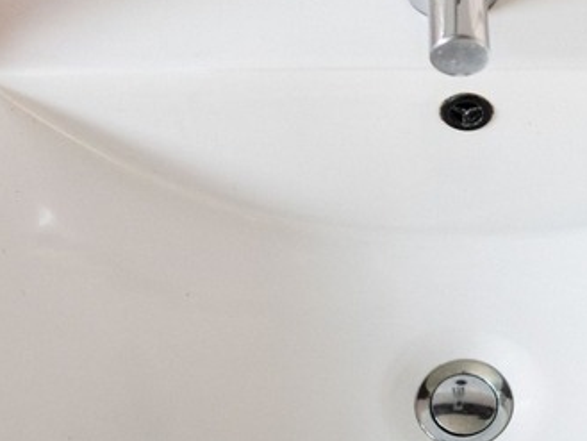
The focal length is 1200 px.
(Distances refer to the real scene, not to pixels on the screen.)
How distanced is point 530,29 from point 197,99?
0.21m

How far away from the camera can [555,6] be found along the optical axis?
725 mm

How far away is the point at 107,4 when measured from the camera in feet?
2.54

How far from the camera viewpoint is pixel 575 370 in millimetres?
710

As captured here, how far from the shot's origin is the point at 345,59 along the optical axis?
0.72 m

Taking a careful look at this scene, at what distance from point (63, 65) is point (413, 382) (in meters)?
0.28

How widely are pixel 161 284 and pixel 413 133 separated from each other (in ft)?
0.58

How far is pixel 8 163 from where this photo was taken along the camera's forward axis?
728mm

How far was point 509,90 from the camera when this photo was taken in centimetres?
70

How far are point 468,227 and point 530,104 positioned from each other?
3.8 inches

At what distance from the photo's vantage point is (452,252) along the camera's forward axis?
757 mm

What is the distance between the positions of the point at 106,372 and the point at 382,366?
0.16 meters

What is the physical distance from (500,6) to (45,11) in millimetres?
284

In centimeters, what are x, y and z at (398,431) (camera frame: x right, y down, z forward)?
(6, 12, 71)

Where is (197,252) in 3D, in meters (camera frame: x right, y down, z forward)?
(-0.06, 0.02, 0.75)

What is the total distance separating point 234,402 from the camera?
710mm

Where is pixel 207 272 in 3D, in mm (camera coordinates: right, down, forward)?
(-51, 32, 746)

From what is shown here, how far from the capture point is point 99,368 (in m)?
0.69
